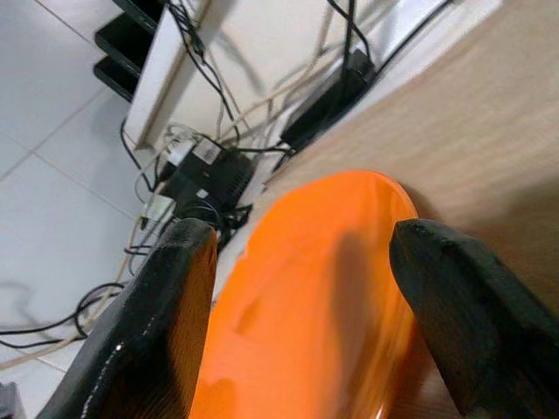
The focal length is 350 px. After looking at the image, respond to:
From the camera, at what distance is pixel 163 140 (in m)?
0.738

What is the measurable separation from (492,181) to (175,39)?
45.4 cm

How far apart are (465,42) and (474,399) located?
0.243m

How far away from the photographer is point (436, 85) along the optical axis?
0.236 meters

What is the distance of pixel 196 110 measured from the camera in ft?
2.005

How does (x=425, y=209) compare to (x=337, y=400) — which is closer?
(x=337, y=400)

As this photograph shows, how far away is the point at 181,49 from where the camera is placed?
1.609 ft

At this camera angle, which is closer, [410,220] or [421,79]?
[410,220]

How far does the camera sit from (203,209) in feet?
1.608

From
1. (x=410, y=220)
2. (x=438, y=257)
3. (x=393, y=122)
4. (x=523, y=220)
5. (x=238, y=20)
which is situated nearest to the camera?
(x=438, y=257)

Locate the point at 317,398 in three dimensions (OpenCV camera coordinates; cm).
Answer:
(1.6, 8.5, 15.0)

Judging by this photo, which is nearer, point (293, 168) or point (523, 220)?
point (523, 220)

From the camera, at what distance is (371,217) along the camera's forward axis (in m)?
0.201

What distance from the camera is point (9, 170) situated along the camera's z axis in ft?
2.120

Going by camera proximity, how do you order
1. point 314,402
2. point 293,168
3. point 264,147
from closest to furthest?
point 314,402, point 293,168, point 264,147

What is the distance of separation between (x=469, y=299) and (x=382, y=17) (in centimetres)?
38.5

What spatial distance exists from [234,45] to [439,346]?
481mm

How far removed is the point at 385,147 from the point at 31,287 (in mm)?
653

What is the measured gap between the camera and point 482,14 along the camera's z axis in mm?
267

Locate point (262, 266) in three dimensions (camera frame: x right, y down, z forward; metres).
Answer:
(-0.014, 0.052, 0.288)

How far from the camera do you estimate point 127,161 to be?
2.467 feet

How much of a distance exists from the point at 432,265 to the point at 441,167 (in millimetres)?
114

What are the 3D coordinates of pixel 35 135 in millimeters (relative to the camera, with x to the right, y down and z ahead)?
(-486, -135, 685)
